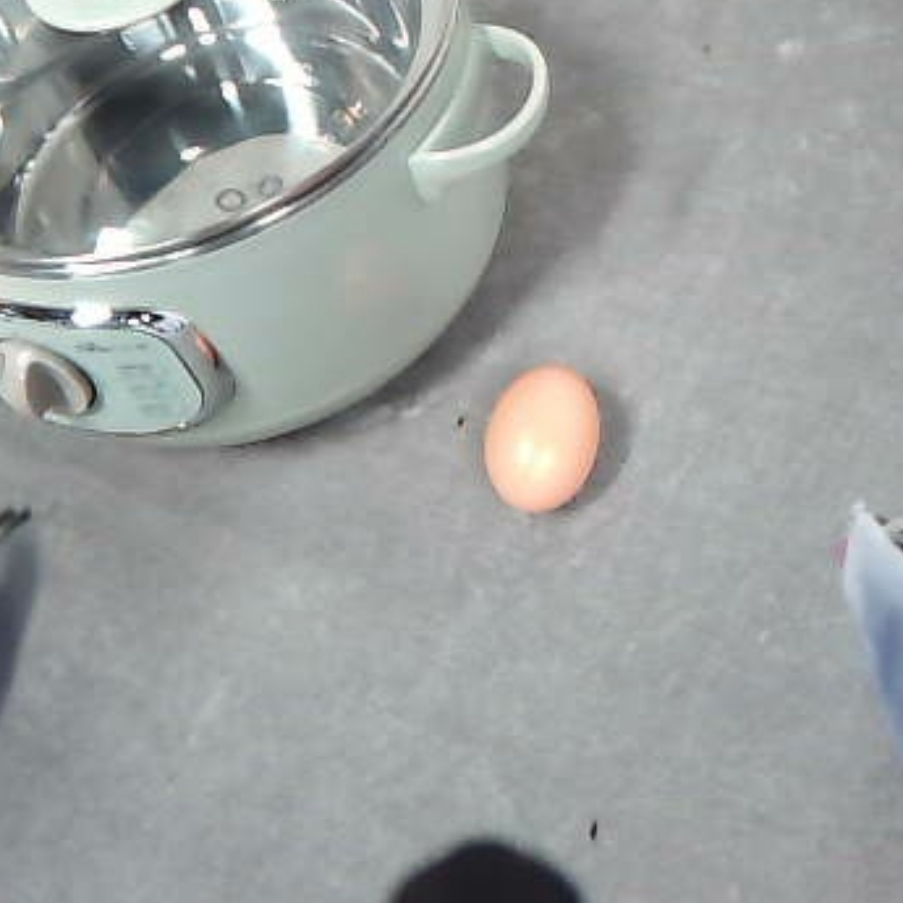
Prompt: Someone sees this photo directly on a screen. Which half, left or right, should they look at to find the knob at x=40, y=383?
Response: left

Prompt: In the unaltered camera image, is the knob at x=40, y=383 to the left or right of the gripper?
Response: left

